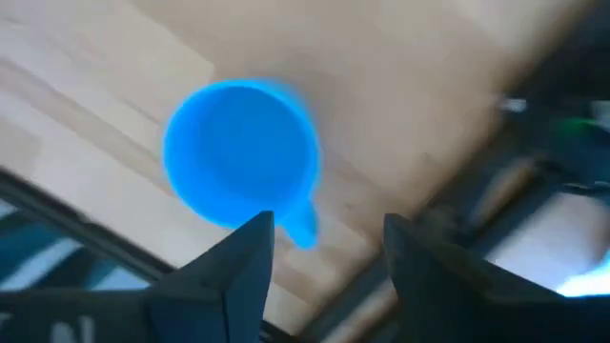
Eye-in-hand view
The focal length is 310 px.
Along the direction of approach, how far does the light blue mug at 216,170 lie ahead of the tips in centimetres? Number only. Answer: 8.9
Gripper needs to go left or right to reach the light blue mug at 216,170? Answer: left
